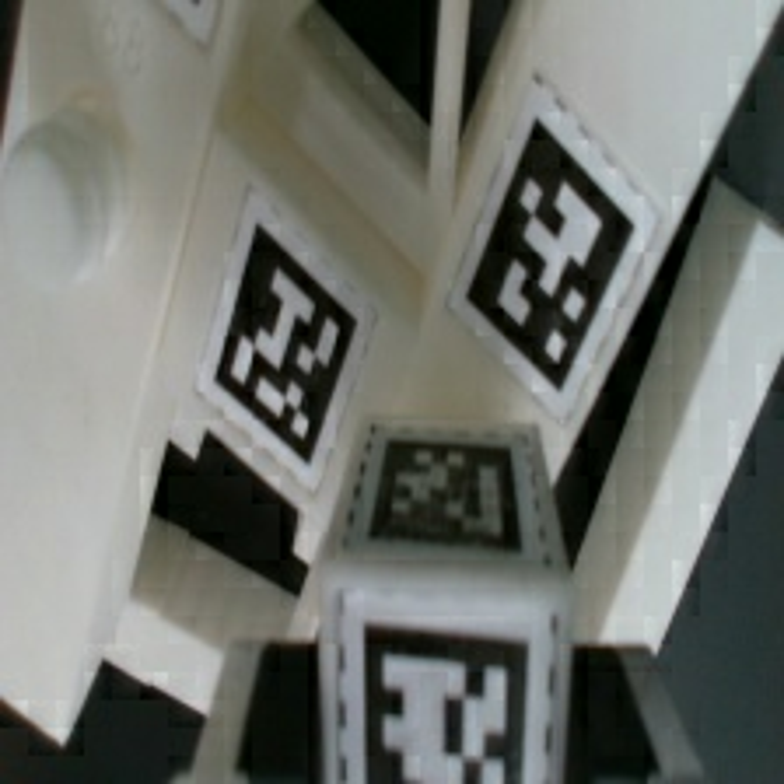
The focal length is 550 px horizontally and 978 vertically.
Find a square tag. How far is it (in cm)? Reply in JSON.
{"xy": [561, 236], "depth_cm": 10.5}
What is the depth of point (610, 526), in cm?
20.5
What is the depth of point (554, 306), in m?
0.108
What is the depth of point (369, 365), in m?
0.113
